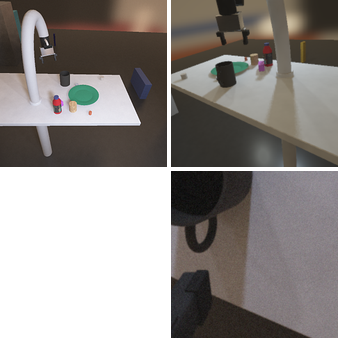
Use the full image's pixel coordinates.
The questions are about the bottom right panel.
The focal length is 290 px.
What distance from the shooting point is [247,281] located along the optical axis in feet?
1.26

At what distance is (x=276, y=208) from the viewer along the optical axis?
1.144 ft

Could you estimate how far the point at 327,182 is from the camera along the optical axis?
328 millimetres

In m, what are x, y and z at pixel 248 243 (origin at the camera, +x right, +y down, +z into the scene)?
(-0.007, -0.014, 0.368)

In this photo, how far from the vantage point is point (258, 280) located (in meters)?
0.38

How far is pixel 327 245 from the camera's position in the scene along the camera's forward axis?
0.35 m

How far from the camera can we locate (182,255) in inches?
15.39

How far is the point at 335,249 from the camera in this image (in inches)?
13.74

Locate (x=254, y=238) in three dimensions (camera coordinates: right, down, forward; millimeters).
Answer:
(0, -21, 365)

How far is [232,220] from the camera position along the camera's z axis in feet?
1.19

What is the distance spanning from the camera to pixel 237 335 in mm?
1331
